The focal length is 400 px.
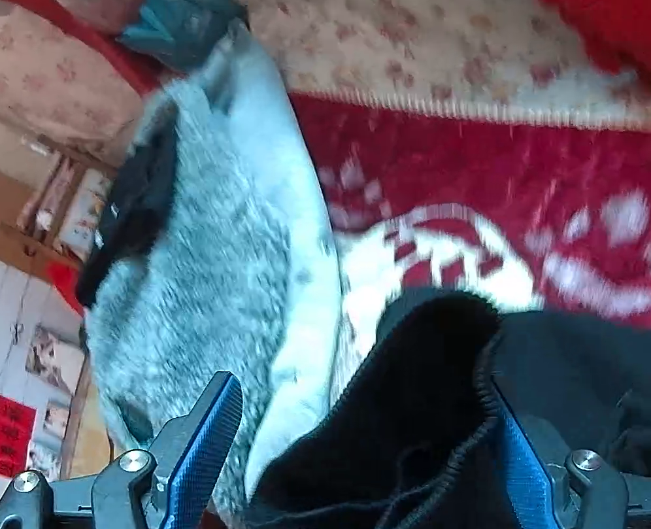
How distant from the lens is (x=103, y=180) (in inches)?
47.24

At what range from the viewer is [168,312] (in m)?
0.334

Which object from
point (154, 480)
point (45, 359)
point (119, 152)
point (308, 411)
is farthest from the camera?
point (45, 359)

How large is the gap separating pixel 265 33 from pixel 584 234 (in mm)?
647

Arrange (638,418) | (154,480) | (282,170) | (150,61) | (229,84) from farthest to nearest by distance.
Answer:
(150,61), (229,84), (282,170), (638,418), (154,480)

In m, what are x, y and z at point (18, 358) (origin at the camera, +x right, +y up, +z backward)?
(-1.382, -0.401, -1.383)

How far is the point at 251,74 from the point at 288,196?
20.1 cm

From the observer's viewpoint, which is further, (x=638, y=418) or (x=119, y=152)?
(x=119, y=152)

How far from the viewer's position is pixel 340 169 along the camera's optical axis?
388mm

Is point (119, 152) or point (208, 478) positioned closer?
point (208, 478)

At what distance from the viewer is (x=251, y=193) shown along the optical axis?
0.364m

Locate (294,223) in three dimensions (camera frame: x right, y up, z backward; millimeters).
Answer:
(-28, 37, -364)

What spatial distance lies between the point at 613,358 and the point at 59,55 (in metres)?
1.470

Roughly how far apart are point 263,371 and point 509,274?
0.218 m

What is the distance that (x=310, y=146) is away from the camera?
405mm

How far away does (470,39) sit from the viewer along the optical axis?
356mm

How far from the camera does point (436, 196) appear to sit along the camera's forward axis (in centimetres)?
31.3

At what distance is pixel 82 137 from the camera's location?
3.975 feet

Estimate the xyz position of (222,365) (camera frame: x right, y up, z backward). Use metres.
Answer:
(-0.091, -0.088, -0.339)

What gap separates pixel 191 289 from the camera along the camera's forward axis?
0.351 metres

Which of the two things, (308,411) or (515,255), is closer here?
(515,255)

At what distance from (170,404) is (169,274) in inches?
4.51

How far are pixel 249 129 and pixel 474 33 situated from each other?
0.850 feet
